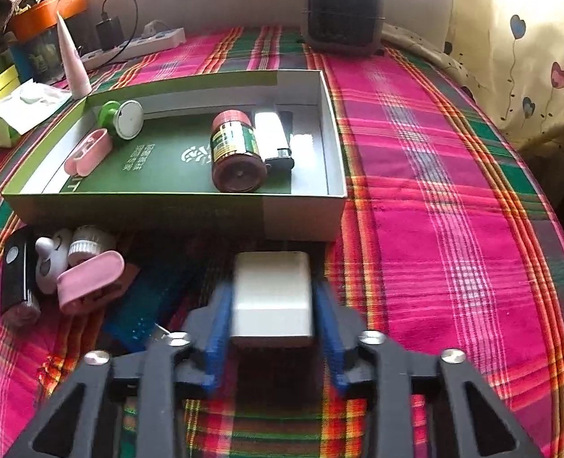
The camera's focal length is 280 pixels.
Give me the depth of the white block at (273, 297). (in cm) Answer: 10.6 centimetres
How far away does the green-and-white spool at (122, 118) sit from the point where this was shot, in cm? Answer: 18.8 centimetres
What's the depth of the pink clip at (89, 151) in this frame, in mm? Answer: 176 millimetres
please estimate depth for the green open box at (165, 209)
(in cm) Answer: 12.9 centimetres
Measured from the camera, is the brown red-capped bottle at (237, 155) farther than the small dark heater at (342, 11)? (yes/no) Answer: no
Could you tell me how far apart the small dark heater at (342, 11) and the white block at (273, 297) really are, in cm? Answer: 37.8 centimetres
